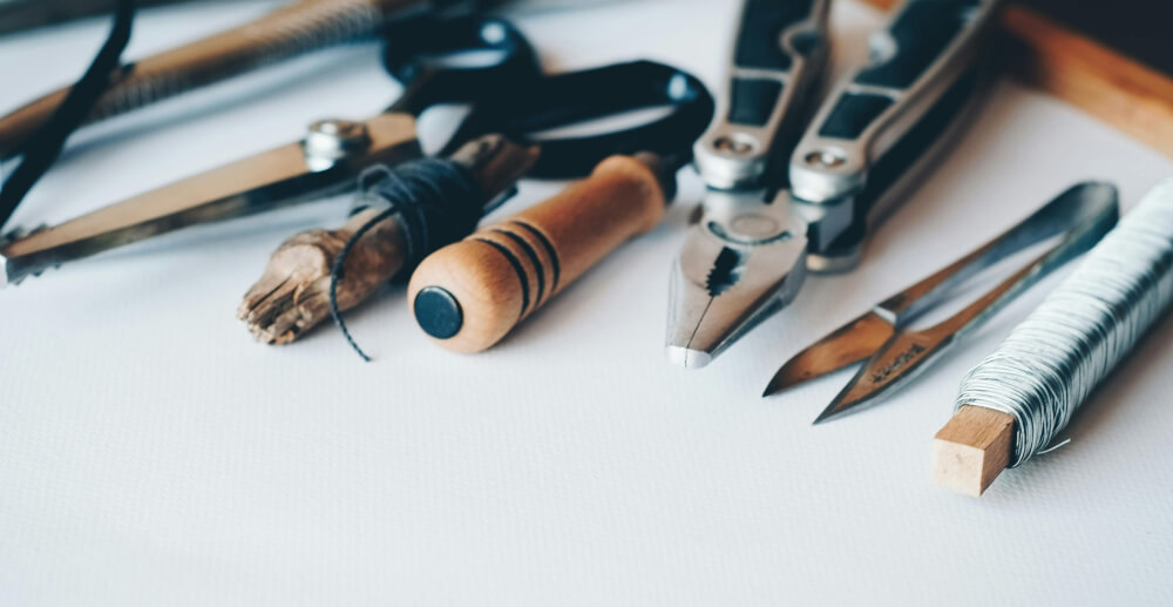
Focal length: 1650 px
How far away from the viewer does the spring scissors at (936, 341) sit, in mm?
Estimated at 381 mm.
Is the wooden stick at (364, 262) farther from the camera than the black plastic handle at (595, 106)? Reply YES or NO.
NO
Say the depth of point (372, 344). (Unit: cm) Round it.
It's about 39 cm away.
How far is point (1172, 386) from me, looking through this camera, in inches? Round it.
Roughly 15 in.
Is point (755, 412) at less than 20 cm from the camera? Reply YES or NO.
NO
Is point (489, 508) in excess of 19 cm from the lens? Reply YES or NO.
YES
